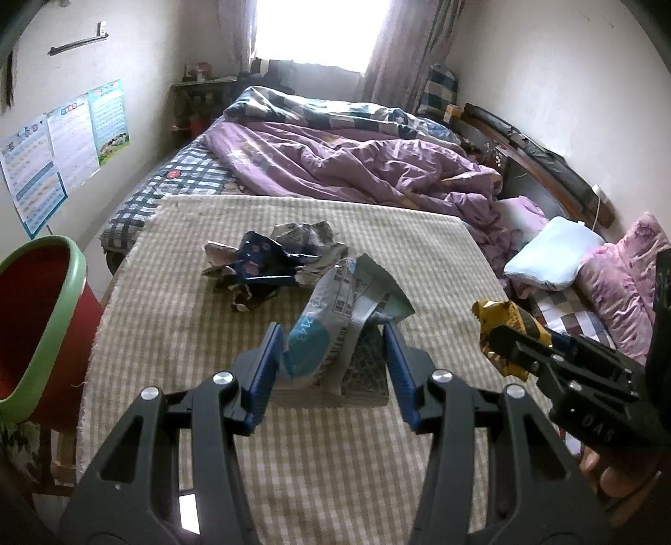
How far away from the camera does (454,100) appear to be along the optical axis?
2142 millimetres

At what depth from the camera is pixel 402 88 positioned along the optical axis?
7.208ft

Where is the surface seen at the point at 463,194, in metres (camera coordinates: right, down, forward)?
(0.558, -0.298, 0.987)

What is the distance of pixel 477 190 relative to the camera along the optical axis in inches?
39.45

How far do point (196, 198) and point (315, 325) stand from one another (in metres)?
0.35

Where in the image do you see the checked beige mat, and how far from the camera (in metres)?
(294, 453), 0.161 metres

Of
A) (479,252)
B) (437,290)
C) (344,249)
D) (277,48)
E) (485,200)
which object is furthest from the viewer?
(277,48)

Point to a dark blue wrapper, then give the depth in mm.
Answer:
[262, 262], 239 mm

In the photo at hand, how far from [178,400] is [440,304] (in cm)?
29.5

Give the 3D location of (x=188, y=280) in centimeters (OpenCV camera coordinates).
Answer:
(-16.0, 1.9, 25.3)

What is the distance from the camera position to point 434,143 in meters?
1.32

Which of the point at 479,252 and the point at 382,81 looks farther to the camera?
the point at 382,81

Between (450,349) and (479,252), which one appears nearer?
(450,349)

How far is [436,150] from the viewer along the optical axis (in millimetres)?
1179

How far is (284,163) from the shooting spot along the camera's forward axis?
3.597 ft

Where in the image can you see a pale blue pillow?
(554,260)

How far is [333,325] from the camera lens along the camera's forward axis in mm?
100

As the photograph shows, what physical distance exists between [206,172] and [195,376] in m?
1.08

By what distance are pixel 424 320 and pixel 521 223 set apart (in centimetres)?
104.6

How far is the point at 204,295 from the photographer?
0.804 ft
